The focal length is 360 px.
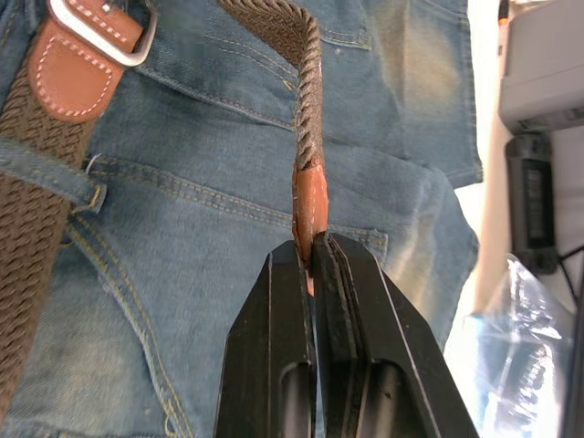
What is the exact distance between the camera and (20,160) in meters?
0.139

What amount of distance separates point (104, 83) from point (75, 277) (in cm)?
9.0

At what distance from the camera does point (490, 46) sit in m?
0.538

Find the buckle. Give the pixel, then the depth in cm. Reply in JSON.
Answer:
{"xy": [93, 34], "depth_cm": 14.8}

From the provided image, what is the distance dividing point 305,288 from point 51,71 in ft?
0.471

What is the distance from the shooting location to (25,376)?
0.146 meters

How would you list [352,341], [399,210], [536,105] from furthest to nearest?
[536,105]
[399,210]
[352,341]

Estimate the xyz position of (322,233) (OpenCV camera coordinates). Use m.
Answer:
(0.008, 0.004, 0.091)

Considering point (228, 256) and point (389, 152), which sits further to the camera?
point (389, 152)

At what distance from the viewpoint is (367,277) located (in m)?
0.071

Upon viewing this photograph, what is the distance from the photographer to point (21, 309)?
0.468 feet

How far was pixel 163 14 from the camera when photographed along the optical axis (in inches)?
7.78

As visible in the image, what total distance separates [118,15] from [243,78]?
0.089 metres

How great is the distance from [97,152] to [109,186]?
1.7 cm

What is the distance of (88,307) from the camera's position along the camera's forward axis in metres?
0.169

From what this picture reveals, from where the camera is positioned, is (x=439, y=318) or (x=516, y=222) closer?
(x=439, y=318)

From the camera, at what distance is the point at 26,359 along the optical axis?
147mm

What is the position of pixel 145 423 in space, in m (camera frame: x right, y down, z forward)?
(-0.081, 0.115, 0.197)
